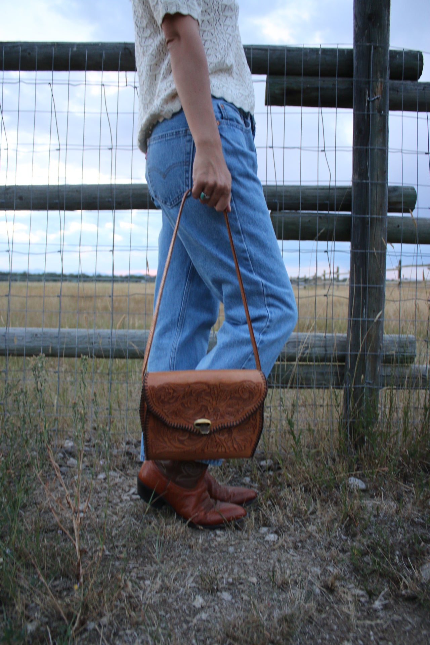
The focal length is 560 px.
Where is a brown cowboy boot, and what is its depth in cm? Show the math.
Location: (185, 492)
Endpoints: (140, 469), (237, 521)
Size in the image = √((237 − 140)² + (521 − 469)²) = 110 px
Real size ≈ 30.3 cm
Depth = focal length × real size ÷ size in the image = 560 × 30.3 ÷ 110 = 154.3 cm
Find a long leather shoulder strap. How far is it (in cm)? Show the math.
Location: (164, 281)
Endpoints: (142, 379), (190, 189)
Size in the image = √((190 − 142)² + (379 − 189)²) = 196 px
Real size ≈ 46.4 cm
Depth = focal length × real size ÷ size in the image = 560 × 46.4 ÷ 196 = 132.6 cm
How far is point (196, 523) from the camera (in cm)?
152.4
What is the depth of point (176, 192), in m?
1.35
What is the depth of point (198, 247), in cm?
138.7
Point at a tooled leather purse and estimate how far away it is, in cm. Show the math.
Location: (201, 399)
Endpoints: (189, 190), (201, 457)
Size in the image = √((201 − 189)² + (457 − 190)²) = 267 px
Real size ≈ 63.0 cm
Depth = focal length × real size ÷ size in the image = 560 × 63.0 ÷ 267 = 132.1 cm
